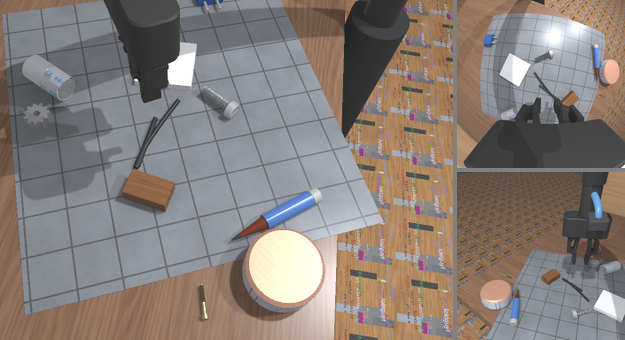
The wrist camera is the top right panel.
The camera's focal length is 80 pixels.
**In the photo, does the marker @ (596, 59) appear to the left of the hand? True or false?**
false

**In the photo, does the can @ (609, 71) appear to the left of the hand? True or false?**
false

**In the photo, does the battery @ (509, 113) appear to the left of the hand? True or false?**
true

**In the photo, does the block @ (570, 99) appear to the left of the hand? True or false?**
false

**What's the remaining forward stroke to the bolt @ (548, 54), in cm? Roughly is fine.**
8 cm

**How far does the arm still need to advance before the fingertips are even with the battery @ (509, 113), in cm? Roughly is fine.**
7 cm

